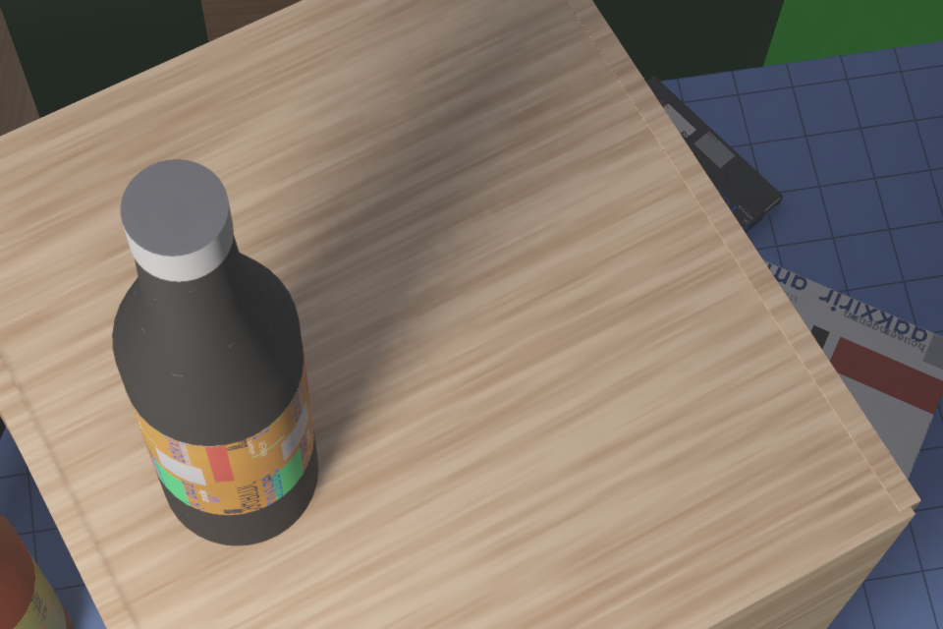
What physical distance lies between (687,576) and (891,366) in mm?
566

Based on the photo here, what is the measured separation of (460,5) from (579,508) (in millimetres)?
227

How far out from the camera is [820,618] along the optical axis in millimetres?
896

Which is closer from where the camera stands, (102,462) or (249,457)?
(249,457)

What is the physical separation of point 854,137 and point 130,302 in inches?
35.46

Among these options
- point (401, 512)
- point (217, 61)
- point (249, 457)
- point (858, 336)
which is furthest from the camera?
point (858, 336)

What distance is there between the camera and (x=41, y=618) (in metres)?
1.165

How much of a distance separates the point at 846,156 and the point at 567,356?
0.682 meters

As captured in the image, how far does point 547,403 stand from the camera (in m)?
0.786

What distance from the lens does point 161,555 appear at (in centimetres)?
75.8

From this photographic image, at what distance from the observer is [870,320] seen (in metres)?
1.302

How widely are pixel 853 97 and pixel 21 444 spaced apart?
830 mm

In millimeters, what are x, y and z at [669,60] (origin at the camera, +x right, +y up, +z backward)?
(207, 265, -2101)

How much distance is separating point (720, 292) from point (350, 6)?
0.200m

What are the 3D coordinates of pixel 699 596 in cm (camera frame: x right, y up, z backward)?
(8.6, -10.6, -75.8)

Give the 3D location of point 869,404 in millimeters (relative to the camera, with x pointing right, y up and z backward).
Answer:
(253, -57, -1280)

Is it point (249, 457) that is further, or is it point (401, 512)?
point (401, 512)

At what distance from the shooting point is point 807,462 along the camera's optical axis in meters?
0.779

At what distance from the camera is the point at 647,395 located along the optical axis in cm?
78.8

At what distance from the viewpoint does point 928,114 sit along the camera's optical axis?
1439mm

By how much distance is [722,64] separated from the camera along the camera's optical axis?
2.130 metres

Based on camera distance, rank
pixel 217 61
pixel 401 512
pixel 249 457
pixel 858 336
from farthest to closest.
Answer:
pixel 858 336 > pixel 217 61 > pixel 401 512 > pixel 249 457

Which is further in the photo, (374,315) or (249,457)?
(374,315)
